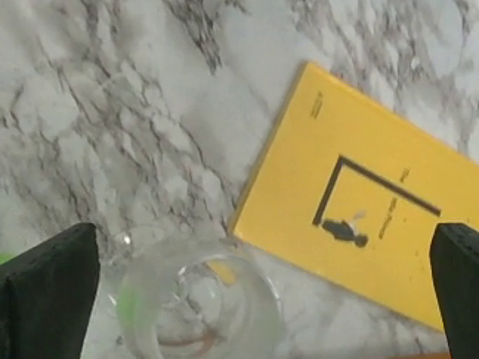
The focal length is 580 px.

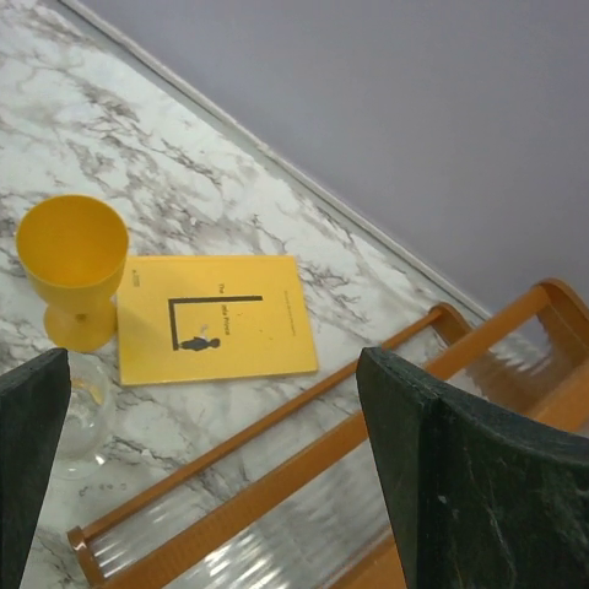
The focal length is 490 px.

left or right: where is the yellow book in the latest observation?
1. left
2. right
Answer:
1.
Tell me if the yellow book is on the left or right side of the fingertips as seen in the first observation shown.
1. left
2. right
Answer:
2.
